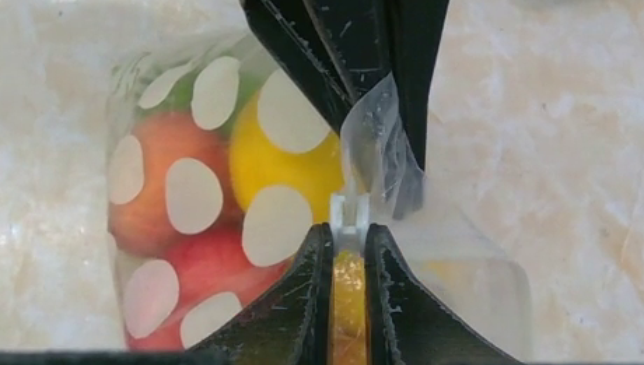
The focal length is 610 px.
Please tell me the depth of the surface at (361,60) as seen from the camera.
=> Looks like 0.143 meters.
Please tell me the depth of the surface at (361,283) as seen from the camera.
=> Looks like 0.128 meters.
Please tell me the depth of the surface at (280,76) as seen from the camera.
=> Looks like 0.212 meters.
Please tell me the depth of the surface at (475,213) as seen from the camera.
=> Looks like 0.399 meters.
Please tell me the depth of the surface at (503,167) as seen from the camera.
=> Looks like 0.411 meters.
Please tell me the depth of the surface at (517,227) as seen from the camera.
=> Looks like 0.405 meters.
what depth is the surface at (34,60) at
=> The surface at (34,60) sits about 0.350 meters away.
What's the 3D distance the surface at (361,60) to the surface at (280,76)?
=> Approximately 0.074 meters.
